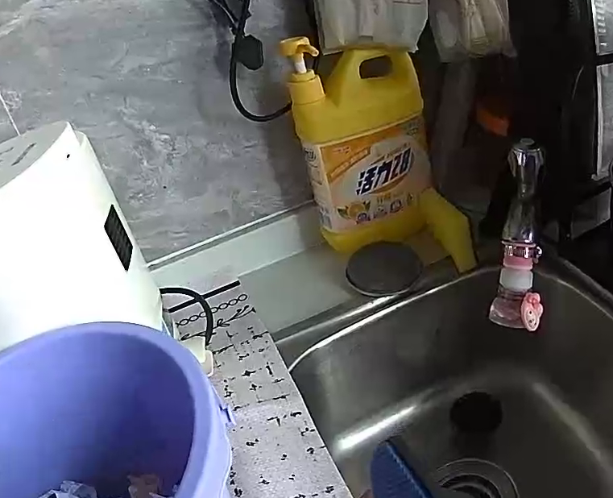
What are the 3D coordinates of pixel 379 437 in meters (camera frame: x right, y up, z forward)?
(0.091, -0.207, 0.532)

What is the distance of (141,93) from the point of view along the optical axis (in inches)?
18.42

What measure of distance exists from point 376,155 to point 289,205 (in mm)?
133

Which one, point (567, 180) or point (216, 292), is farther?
point (216, 292)

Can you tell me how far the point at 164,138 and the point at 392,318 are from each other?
30.0cm

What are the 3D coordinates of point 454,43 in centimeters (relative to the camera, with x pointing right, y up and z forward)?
(17.1, 22.0, 49.2)

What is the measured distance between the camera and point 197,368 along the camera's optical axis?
0.223 meters

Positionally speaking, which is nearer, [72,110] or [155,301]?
[155,301]

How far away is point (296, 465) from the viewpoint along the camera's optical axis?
1.172ft

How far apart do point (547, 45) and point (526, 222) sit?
0.773 feet

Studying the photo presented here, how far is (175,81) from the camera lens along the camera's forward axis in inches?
18.80

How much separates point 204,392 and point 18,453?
0.171m

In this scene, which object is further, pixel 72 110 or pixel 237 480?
pixel 72 110

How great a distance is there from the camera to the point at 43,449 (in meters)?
0.282

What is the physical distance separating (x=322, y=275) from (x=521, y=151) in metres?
0.255

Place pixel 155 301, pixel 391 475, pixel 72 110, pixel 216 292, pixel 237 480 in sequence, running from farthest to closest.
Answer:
pixel 216 292 → pixel 72 110 → pixel 155 301 → pixel 237 480 → pixel 391 475

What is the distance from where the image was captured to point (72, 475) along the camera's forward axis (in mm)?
301

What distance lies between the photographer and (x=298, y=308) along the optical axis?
51.3cm

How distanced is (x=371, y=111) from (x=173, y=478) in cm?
38.2

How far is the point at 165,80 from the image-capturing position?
473 mm

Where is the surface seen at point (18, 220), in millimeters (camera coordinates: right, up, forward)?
(-167, 20, 255)

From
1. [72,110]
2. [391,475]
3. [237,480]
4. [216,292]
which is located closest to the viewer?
[391,475]

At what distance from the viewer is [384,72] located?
49.8 cm
